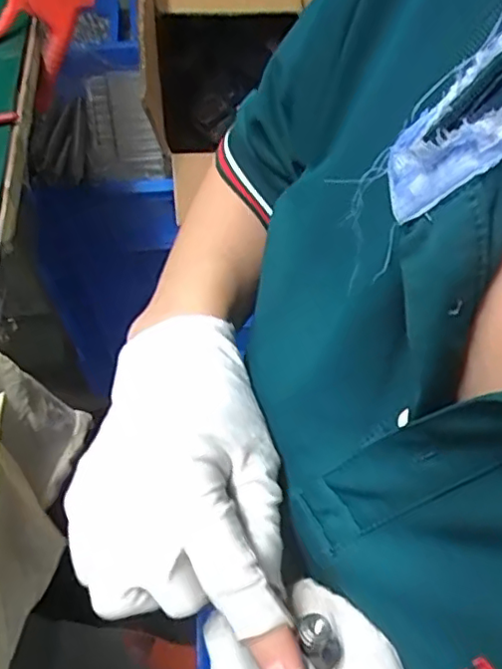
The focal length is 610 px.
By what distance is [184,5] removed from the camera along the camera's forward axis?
755 mm

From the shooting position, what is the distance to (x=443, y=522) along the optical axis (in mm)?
193

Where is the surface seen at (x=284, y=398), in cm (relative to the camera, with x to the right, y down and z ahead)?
(1.3, 2.6, 24.5)

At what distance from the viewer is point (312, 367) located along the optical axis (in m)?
0.237

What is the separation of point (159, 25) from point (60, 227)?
0.886 feet

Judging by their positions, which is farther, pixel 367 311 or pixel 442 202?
pixel 367 311

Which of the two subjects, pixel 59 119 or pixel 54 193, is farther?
pixel 59 119

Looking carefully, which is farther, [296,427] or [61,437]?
[61,437]

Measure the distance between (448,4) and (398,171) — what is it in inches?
2.54

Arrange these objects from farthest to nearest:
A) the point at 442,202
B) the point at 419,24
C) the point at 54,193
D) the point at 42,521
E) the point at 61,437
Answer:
the point at 54,193 > the point at 61,437 > the point at 42,521 > the point at 419,24 > the point at 442,202

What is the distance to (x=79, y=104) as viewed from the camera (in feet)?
2.754

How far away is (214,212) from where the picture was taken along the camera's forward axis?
342mm

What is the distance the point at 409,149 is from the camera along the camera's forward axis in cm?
18.3

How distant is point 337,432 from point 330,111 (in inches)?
5.57

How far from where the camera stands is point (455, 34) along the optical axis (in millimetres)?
206

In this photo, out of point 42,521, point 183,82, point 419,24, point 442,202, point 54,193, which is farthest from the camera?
point 183,82

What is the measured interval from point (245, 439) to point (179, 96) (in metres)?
0.597

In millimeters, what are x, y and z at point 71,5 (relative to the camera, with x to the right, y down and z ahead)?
(-145, -265, 492)

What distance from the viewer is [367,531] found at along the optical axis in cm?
21.3

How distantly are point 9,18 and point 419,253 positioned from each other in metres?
0.450

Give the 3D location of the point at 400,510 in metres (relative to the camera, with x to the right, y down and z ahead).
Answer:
(0.050, 0.059, 0.204)

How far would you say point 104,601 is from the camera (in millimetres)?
215
